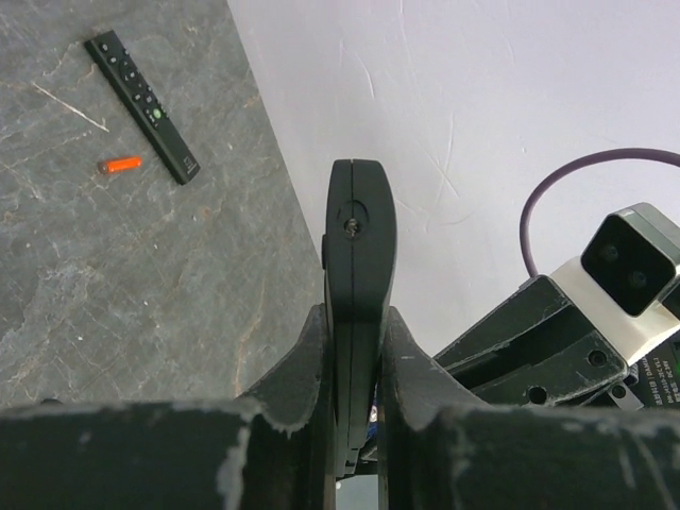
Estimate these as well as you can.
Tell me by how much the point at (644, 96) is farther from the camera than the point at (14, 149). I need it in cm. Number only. 28.5
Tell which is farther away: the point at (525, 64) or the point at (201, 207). point at (525, 64)
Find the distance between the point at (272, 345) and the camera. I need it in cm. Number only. 59.6
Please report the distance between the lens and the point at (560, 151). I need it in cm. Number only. 67.6
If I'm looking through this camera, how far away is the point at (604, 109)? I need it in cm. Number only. 64.1
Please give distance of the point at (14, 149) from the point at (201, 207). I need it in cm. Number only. 20.3
